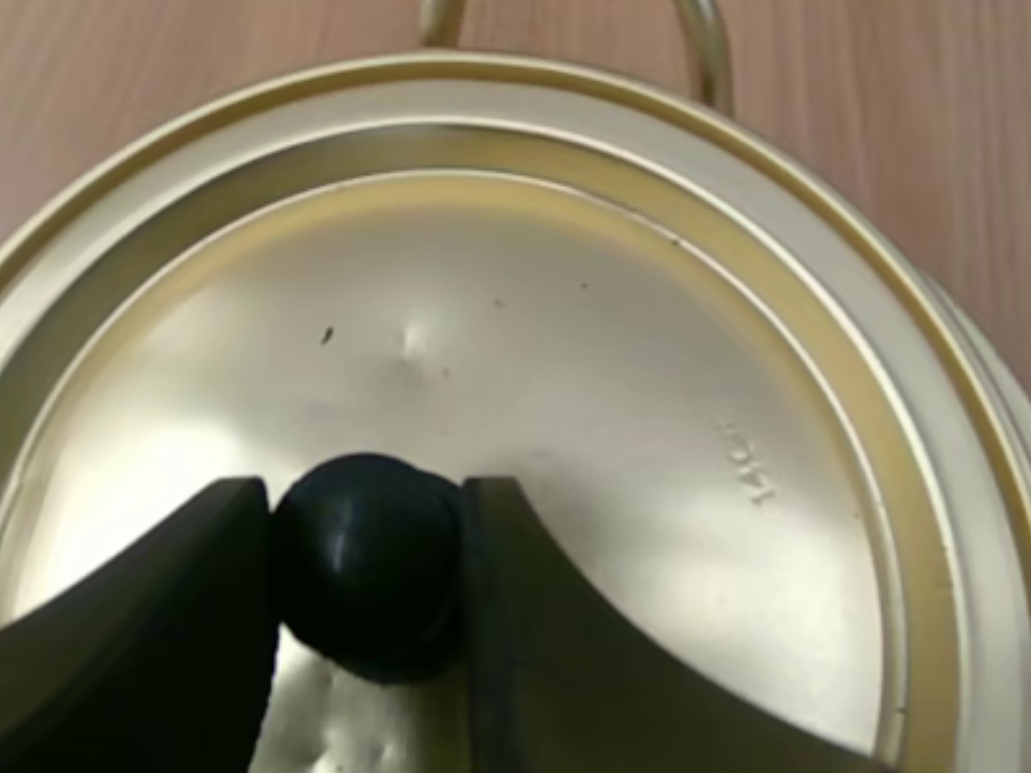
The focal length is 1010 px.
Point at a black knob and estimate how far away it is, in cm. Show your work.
Location: (368, 557)
Opposite edges: (366, 453), (366, 678)
Size in the image = 678 - 453 = 225 px
Physical size ~ 2.7 cm
Depth = focal length * physical size / size in the image = 1010 * 2.7 / 225 = 12.1 cm
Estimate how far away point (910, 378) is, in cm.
13.8
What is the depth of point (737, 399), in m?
0.145
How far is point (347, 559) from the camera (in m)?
0.113
